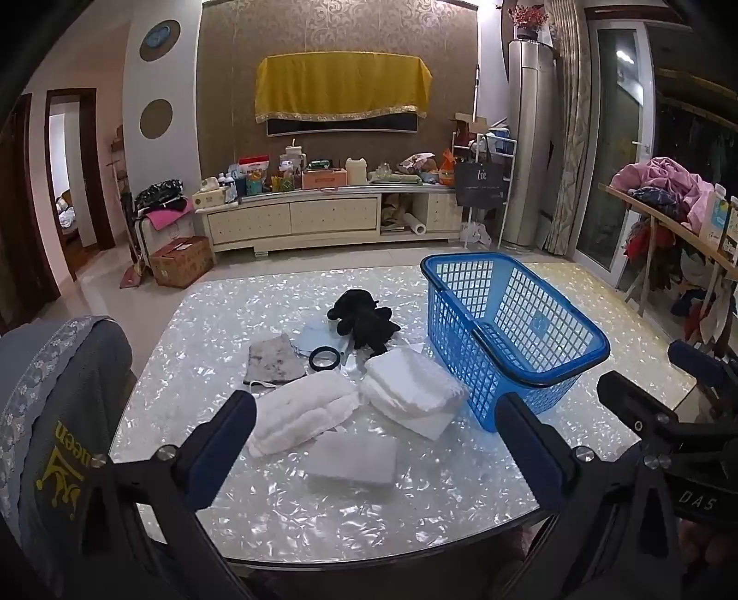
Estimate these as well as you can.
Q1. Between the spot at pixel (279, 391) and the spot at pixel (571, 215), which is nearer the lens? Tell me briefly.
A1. The spot at pixel (279, 391), by the look of it.

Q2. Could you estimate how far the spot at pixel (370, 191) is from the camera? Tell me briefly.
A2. 1.64 metres or so.

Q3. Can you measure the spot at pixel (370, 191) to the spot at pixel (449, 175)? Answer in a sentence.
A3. The distance is about 0.54 metres.

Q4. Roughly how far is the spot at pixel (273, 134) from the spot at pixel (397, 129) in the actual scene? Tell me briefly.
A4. About 0.85 metres.

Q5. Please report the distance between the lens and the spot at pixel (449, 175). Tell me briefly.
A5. About 1.68 metres from the camera.

